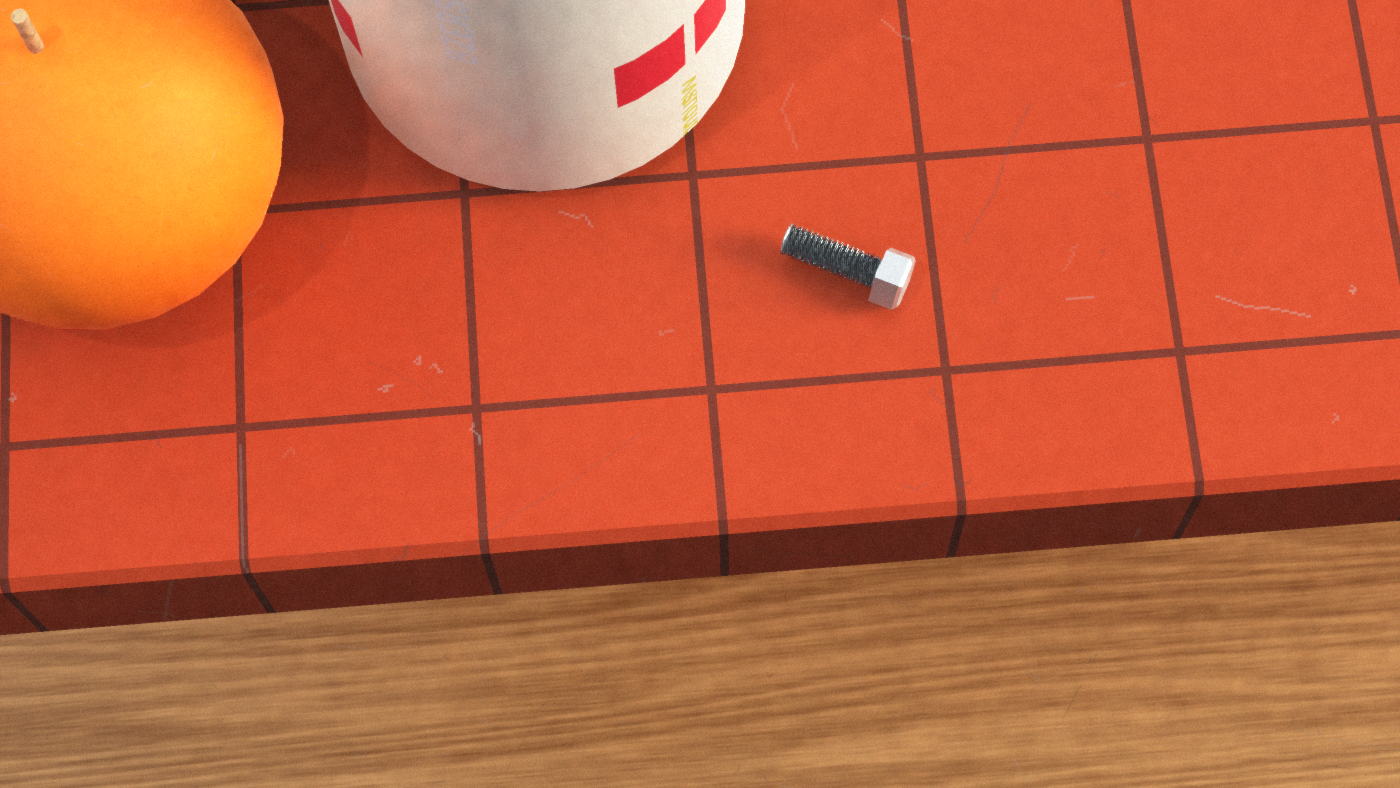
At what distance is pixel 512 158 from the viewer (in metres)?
0.448

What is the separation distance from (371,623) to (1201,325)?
67.2cm

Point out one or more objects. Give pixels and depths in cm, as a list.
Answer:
- bolt (853,264): 45.3 cm

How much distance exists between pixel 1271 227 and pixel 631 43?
12.3cm

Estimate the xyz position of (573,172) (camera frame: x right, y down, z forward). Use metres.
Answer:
(-0.022, -0.038, 0.454)

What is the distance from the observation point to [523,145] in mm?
442

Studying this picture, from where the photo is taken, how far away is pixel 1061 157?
1.533 ft

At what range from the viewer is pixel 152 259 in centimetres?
42.0

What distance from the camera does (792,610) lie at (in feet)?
3.543

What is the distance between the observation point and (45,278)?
1.369ft

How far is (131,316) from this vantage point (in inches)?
17.03

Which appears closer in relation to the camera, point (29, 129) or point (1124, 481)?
point (29, 129)

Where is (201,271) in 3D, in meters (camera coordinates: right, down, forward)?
(-0.082, -0.020, 0.430)

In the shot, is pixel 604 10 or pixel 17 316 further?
pixel 17 316

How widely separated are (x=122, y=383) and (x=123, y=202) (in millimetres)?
53

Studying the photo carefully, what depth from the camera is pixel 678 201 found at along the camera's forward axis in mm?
465

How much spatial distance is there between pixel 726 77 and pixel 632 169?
2.4 cm

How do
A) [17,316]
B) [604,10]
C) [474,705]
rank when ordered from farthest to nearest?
[474,705]
[17,316]
[604,10]
